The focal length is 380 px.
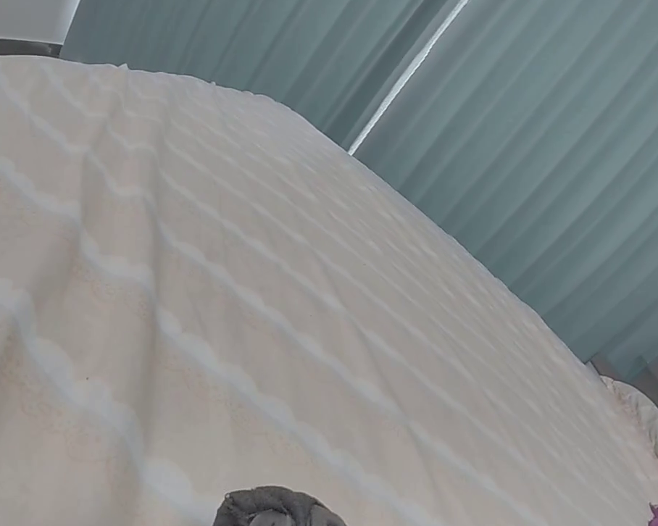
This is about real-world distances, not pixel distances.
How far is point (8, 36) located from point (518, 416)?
95.84 inches

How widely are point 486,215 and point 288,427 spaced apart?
1434 millimetres

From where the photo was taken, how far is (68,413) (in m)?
0.13

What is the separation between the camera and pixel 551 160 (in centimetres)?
132.8

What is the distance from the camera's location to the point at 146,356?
0.18m

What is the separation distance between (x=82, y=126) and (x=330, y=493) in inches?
15.38

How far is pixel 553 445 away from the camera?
0.44 m

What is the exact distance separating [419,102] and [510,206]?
524mm

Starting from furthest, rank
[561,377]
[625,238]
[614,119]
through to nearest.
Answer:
[625,238] → [614,119] → [561,377]

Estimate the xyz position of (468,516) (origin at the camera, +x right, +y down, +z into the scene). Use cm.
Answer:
(10.8, 18.3, 23.4)

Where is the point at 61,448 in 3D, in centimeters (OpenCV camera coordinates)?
(-10.7, 7.1, 11.6)

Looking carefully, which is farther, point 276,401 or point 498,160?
point 498,160

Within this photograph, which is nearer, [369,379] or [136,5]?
[369,379]

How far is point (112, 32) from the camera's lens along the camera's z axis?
152.8 cm

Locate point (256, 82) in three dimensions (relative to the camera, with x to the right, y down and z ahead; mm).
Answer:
(-289, -754, 1498)

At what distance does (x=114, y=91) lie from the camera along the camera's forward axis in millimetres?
437

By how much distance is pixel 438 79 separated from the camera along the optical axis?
4.379 ft

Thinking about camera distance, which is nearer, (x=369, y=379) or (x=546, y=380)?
(x=369, y=379)

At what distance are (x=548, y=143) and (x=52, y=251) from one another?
1.56 metres

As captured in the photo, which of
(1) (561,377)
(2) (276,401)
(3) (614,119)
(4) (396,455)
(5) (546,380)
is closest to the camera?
(2) (276,401)

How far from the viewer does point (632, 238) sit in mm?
1333

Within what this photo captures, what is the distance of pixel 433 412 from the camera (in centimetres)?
31.4

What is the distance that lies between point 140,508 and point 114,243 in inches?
6.68
